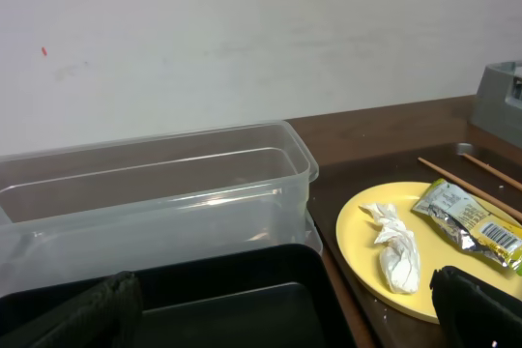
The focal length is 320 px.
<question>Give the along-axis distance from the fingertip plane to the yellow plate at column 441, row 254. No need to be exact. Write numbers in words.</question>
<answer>seventeen centimetres</answer>
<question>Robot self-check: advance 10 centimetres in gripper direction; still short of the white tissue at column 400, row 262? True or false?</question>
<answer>true</answer>
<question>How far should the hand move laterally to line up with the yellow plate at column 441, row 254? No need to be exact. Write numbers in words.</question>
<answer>fifteen centimetres to the right</answer>
